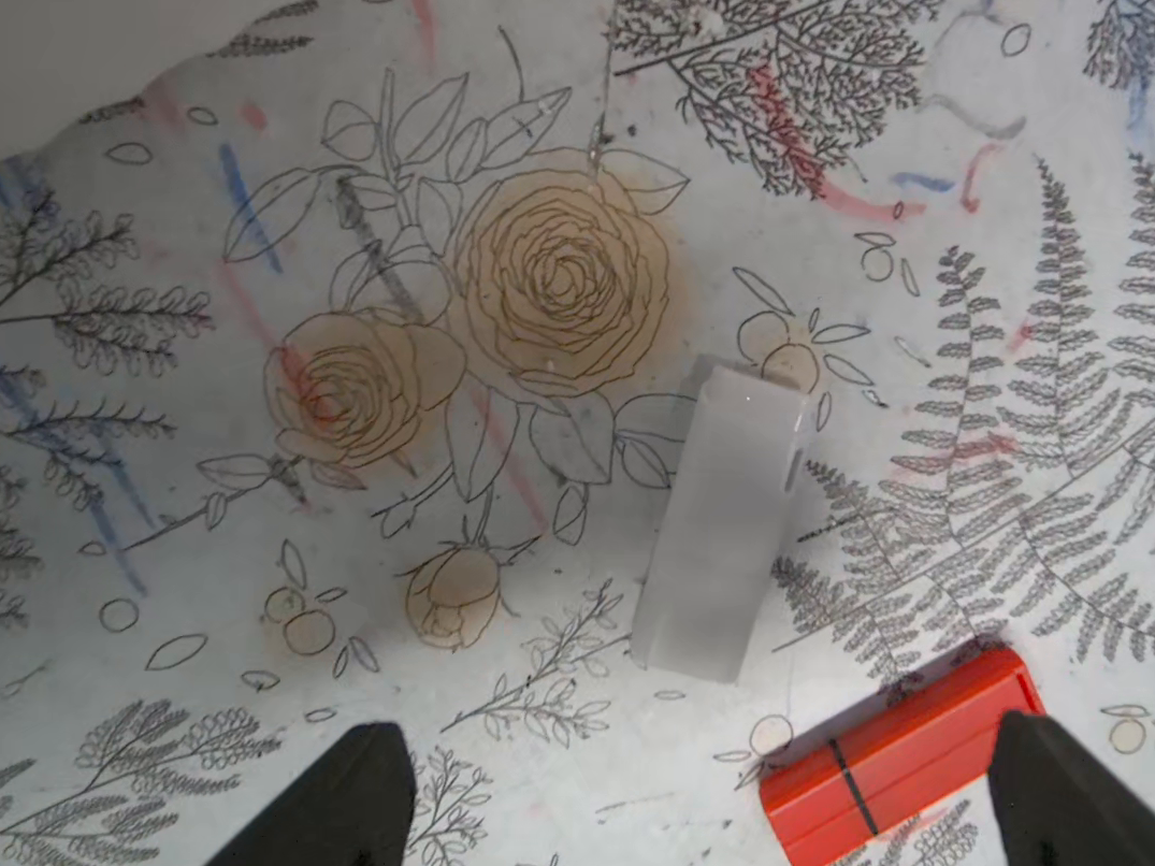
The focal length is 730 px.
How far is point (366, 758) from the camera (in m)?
0.09
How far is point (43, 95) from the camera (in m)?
0.11
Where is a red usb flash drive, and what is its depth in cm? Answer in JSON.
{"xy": [843, 794], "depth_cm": 13.2}
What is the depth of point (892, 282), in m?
0.13
